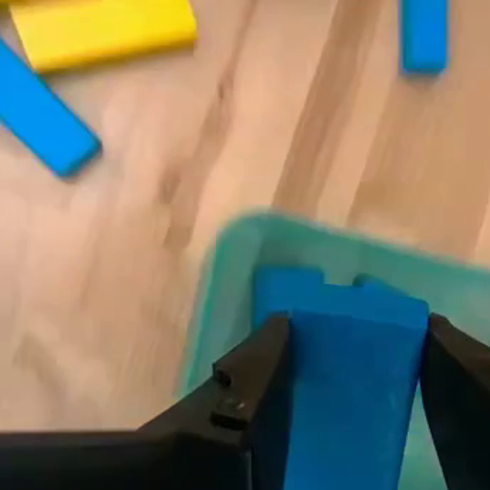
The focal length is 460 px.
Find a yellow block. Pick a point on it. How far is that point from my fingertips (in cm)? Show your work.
Where the fingertips would meet: pixel (353, 340), depth ≈ 11.0 cm
Yellow block: pixel (77, 33), depth ≈ 20.3 cm
Ahead = object depth - fingertip depth = 20.3 - 11.0 = 9.3 cm
Right of the fingertips ≈ -11.4 cm
Down from the fingertips ≈ -12.0 cm
Total distance = √(ahead² + right² + down²) = √(9.3² + (-11.4)² + (-12.0)²) = 19.0 cm
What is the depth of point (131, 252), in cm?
23.1
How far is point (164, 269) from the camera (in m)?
0.24
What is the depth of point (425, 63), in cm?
26.9
